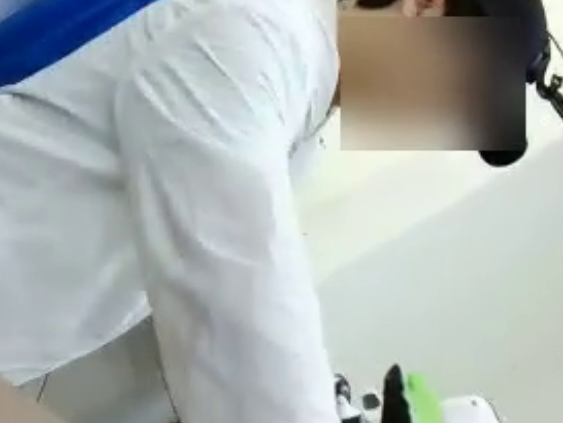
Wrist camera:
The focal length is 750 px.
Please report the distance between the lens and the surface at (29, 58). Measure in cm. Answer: Around 101.8 centimeters.
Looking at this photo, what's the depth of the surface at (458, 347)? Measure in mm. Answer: The surface at (458, 347) sits about 3375 millimeters away.
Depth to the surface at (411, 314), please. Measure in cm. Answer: About 304.6 centimeters.
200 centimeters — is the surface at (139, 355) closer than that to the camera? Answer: no
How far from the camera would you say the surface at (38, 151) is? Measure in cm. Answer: Approximately 68.4 centimeters.
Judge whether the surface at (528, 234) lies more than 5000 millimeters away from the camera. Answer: no
